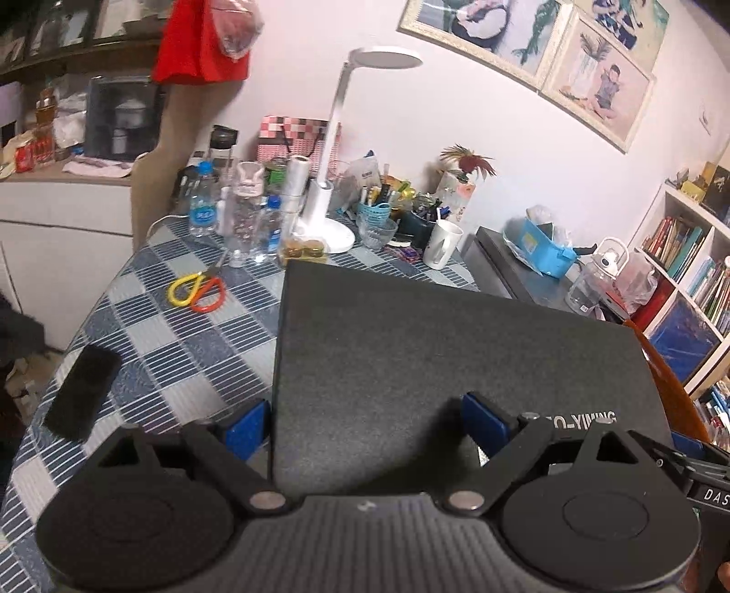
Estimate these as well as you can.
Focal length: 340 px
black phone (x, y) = column 82, row 392
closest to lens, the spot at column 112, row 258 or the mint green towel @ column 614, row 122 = not visible
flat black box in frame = yes
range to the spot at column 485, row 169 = 0.92 metres
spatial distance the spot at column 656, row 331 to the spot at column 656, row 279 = 0.24 metres
